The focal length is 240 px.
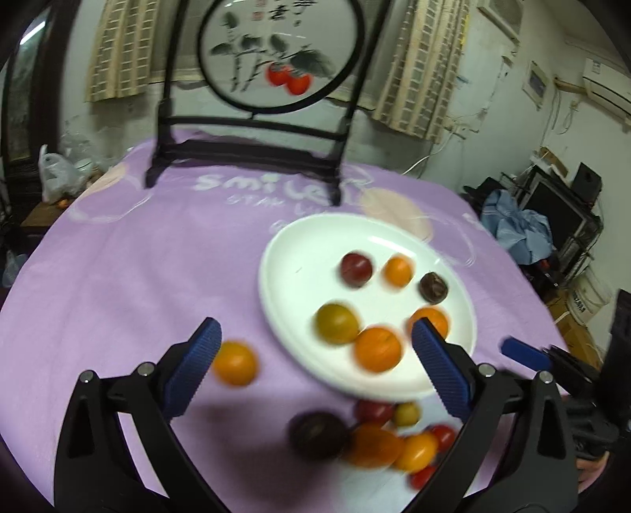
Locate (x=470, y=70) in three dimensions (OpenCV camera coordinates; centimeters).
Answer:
(79.4, -91.7, 78.3)

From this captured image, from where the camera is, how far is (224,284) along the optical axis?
0.237 metres

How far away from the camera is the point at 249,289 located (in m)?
0.242

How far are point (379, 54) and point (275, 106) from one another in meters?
0.854

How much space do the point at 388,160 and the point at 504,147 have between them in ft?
2.729

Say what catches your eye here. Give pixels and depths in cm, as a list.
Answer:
- round painted screen (276, 55): 29.6 cm
- lone orange (236, 363): 15.4 cm
- white plate (300, 276): 26.8 cm

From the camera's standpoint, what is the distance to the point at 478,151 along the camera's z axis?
108.2 centimetres

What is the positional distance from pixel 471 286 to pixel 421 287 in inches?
5.28

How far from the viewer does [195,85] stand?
29.46 inches

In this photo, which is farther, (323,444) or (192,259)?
(192,259)

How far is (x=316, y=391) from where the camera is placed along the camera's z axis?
0.586ft

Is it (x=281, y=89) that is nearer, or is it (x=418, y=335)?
(x=418, y=335)

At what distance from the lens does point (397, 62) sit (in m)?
0.679

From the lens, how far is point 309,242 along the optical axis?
0.301m

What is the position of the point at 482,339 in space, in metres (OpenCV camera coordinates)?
(0.228, 0.122, 0.257)

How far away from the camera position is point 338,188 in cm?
42.8

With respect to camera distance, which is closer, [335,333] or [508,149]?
[335,333]

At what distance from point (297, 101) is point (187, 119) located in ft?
0.660
